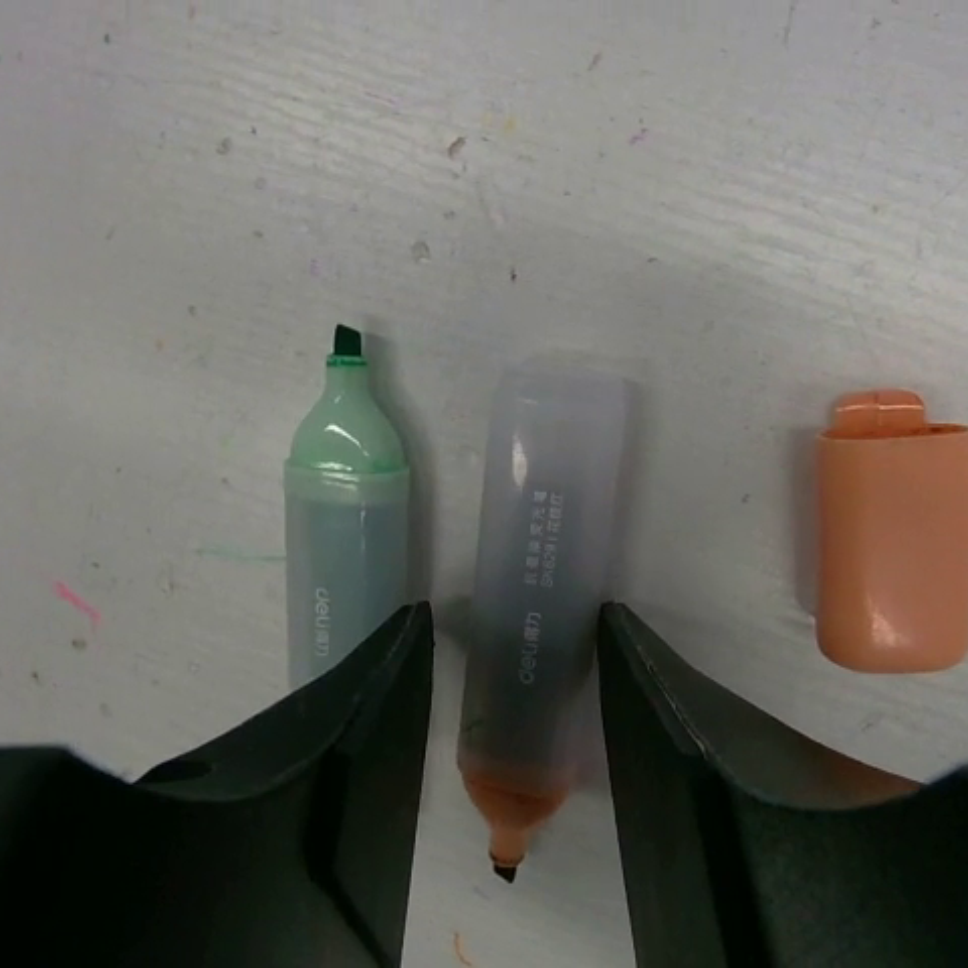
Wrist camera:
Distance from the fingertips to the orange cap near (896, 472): 0.069 metres.
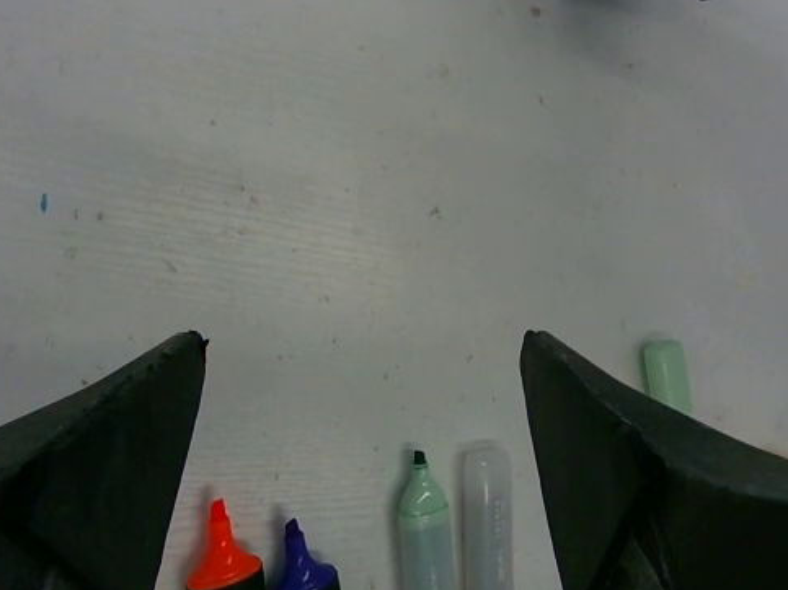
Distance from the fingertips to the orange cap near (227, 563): 0.134 metres.
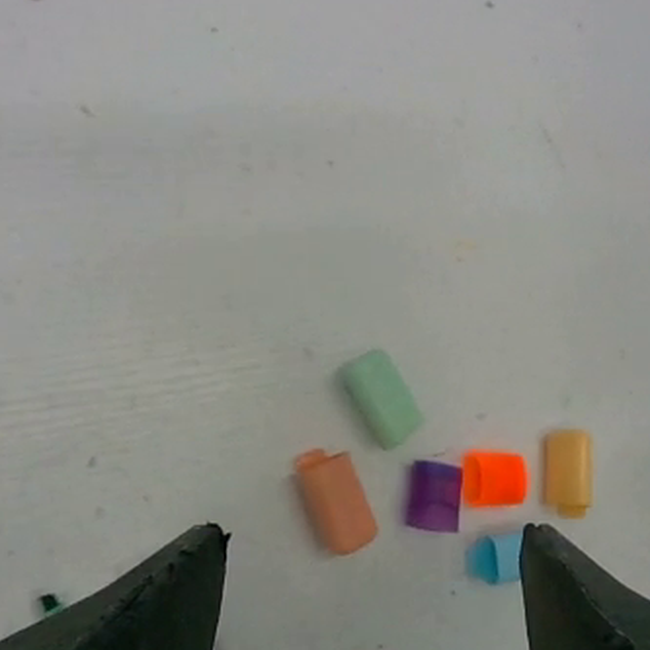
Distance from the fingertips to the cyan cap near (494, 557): 0.224 metres.
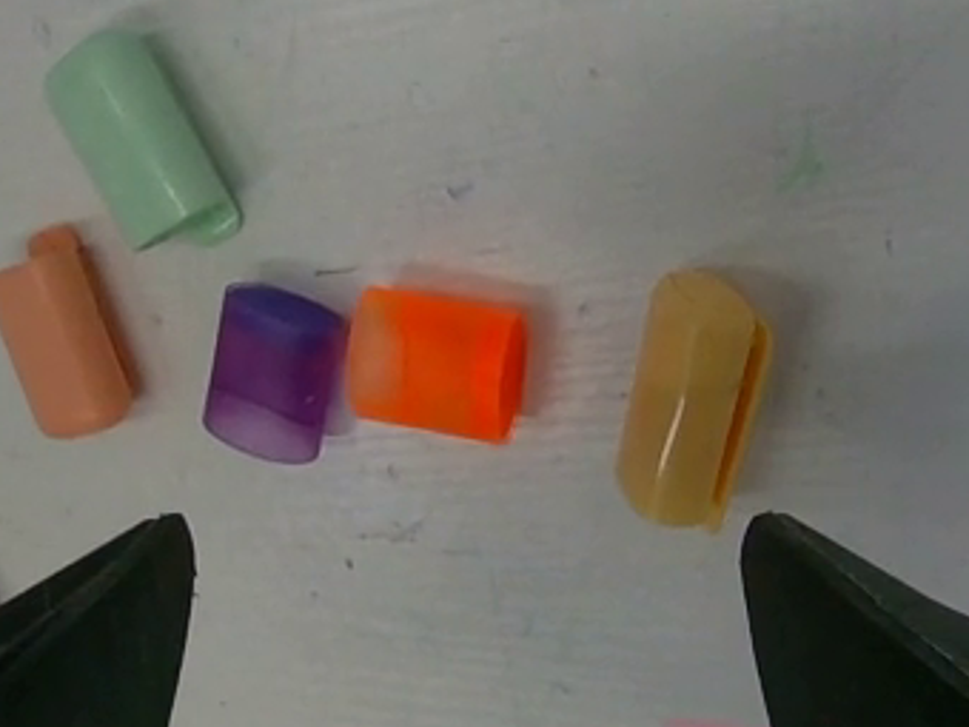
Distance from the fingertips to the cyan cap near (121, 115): 0.112 metres.
